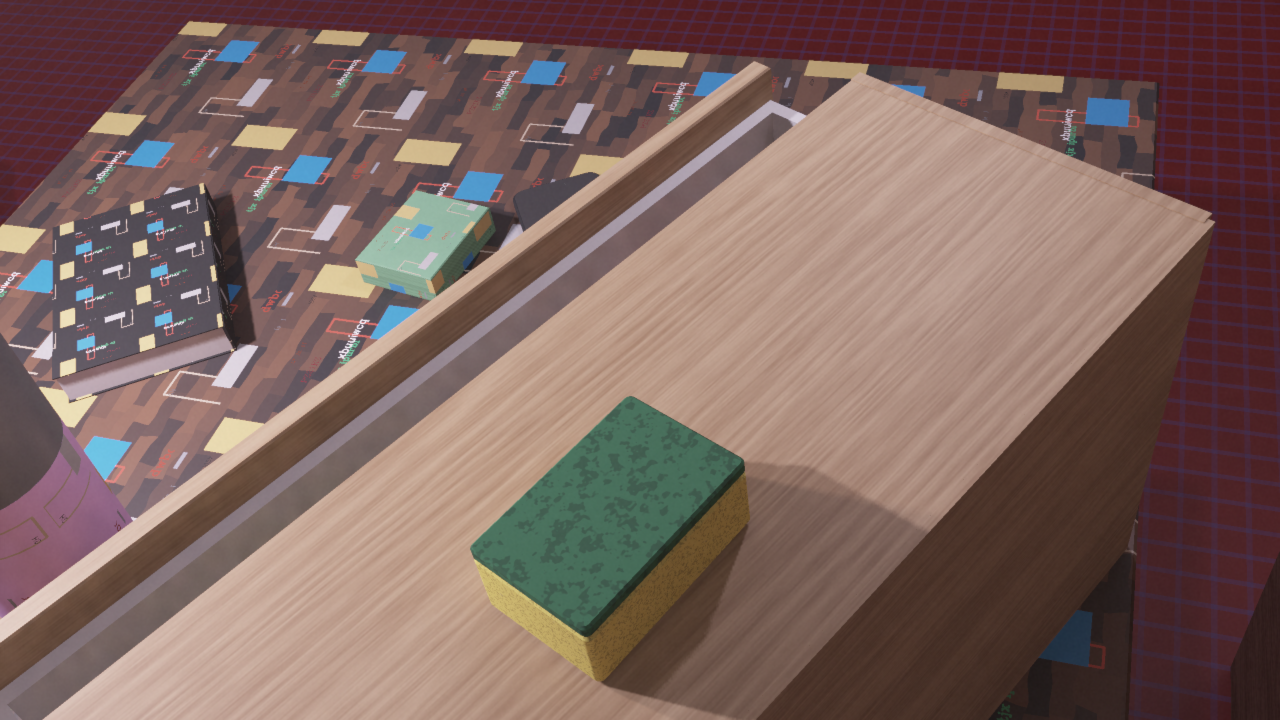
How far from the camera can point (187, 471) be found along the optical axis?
860 mm

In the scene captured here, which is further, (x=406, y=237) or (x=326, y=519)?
(x=406, y=237)

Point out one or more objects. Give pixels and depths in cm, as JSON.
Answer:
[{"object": "sponge", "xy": [613, 535], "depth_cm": 43.2}, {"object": "book", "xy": [139, 293], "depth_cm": 95.3}]

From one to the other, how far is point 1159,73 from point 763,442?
221.1 cm

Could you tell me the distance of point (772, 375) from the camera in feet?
1.710

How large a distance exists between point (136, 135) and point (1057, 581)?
2.935ft

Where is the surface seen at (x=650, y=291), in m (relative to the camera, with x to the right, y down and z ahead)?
(0.005, -0.030, 0.564)

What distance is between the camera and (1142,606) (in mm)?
1657

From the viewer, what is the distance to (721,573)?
45.9cm

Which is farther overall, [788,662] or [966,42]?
[966,42]

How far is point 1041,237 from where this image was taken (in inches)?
21.91

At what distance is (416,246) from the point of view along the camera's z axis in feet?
3.126

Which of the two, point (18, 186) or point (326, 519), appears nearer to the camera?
point (326, 519)

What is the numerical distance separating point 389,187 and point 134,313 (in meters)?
0.227

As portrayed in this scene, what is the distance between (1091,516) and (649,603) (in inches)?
11.63

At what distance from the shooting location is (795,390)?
514 millimetres

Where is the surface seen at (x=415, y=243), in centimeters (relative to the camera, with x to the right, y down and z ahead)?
(-16.9, -8.8, 95.5)

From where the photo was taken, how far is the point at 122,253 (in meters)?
0.989
